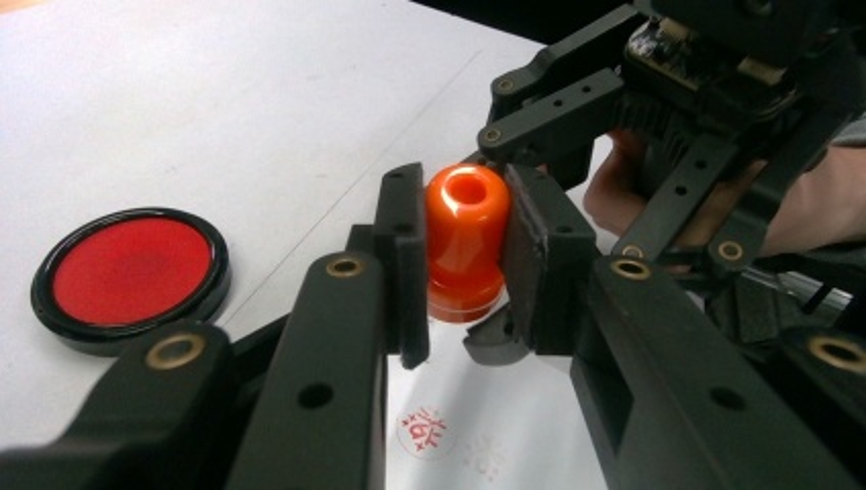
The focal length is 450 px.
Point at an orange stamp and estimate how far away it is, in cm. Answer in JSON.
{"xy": [466, 239], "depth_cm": 10.1}
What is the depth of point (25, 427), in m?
0.145
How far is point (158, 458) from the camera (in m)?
0.045
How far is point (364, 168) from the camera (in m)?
0.262
